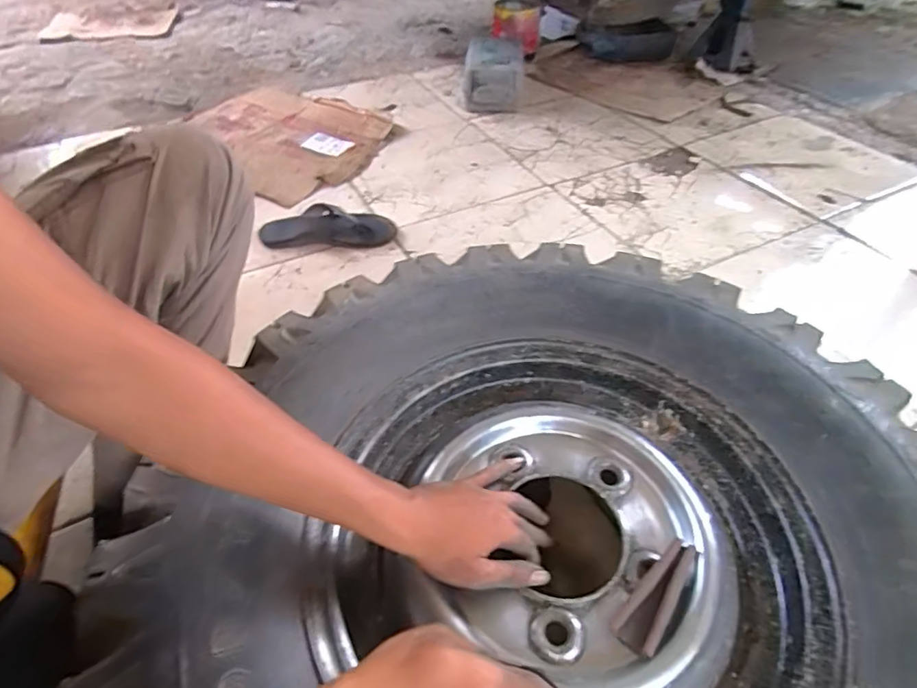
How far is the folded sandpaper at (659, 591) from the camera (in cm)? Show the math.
Endpoints: (680, 541), (628, 648)
Real span ≈ 10.1 cm
Span in pixels = sqrt((680 - 628)^2 + (648 - 541)^2) = 119 px
Focal length ≈ 520 px
Depth = focal length * real span / span in pixels = 520 * 10.1 / 119 = 44.1 cm
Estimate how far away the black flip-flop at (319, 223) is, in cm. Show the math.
Endpoints: (257, 231), (398, 230)
Real span ≈ 29.2 cm
Span in pixels = sqrt((398 - 257)^2 + (231 - 230)^2) = 141 px
Depth = focal length * real span / span in pixels = 520 * 29.2 / 141 = 107.7 cm
